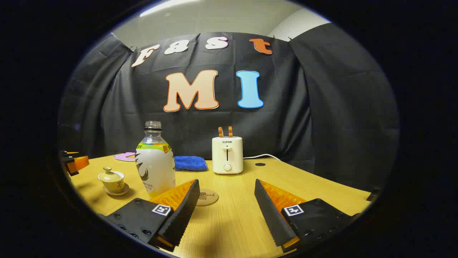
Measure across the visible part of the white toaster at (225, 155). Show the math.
Physical size ~ 13.1 cm
Edges: (212, 155), (242, 155)
Size in pixels = 242 - 212 = 30 px
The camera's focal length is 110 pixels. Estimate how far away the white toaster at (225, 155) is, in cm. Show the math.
Depth = focal length * physical size / size in pixels = 110 * 13.1 / 30 = 48.0 cm
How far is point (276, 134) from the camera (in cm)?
75.1
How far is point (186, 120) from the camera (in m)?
0.732
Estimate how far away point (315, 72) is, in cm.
60.0
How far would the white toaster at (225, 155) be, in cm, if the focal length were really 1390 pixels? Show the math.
Depth = focal length * physical size / size in pixels = 1390 * 13.1 / 30 = 607.0 cm
